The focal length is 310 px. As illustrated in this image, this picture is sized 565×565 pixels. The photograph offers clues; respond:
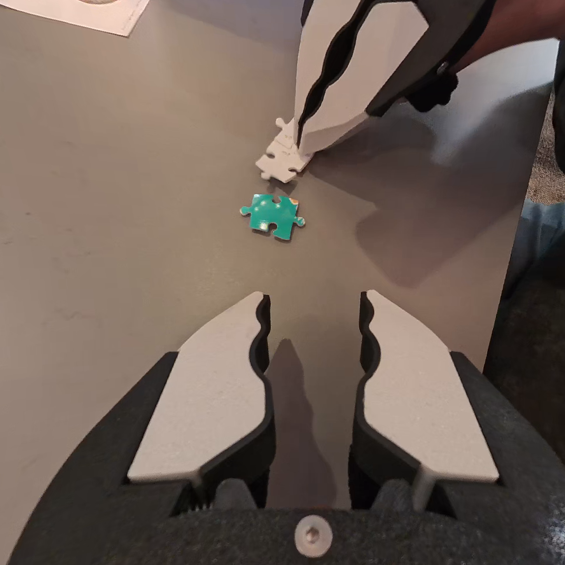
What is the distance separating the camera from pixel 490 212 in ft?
0.648

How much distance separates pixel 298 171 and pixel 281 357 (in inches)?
4.68

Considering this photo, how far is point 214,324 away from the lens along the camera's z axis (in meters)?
0.107

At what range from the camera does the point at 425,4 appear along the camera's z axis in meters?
0.135

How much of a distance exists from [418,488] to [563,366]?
0.242 meters

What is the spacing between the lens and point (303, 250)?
19.2 cm

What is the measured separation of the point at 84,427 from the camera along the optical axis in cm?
16.0

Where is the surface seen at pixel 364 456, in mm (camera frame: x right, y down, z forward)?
(19, 41, 67)

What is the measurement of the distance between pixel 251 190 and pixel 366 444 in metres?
0.176

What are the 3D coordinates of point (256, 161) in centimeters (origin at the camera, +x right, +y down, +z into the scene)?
(-1.6, -7.7, 21.8)

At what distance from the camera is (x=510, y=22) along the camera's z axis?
143 mm

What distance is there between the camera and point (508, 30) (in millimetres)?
147

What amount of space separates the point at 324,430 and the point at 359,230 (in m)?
0.120

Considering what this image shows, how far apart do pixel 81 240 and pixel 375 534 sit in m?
0.213

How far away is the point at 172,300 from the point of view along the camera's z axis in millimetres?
184

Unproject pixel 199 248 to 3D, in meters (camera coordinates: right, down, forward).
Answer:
(-0.048, -0.018, 0.196)

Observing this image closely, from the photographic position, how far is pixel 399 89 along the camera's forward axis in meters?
0.150

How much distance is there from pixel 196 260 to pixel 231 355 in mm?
112
